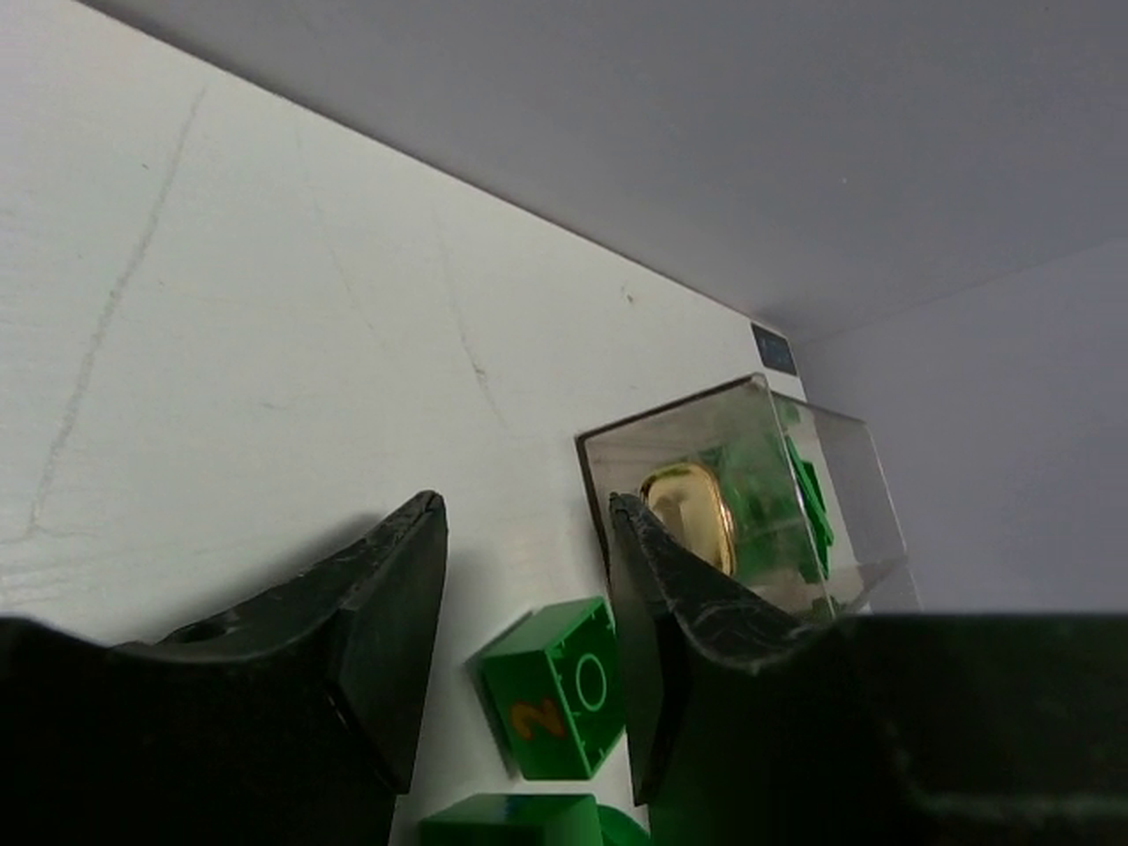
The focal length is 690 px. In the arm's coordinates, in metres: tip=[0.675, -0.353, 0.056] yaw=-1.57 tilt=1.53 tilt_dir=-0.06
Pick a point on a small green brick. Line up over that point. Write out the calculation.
Small green brick: pixel (487, 818)
Where the gripper would land: (423, 542)
Error right in the picture: about 0.012 m
Error up in the picture: about -0.057 m
Picture right, in the arm's axes = (cos(yaw), sin(yaw)) = (cos(-1.57), sin(-1.57)) = (0.001, -1.000)
Picture up, in the arm's axes = (-sin(yaw), cos(yaw)) = (1.000, 0.001)
Move = error right * picture right + error up * picture up = 0.012 * (0.001, -1.000) + (-0.057) * (1.000, 0.001) = (-0.057, -0.012) m
New position = tip + move = (0.675, -0.353) + (-0.057, -0.012) = (0.618, -0.365) m
Distance to move = sqrt((-0.057)^2 + (-0.012)^2) = 0.058 m
Already lined up (within 0.02 m)? 0.058 >= 0.02, so no
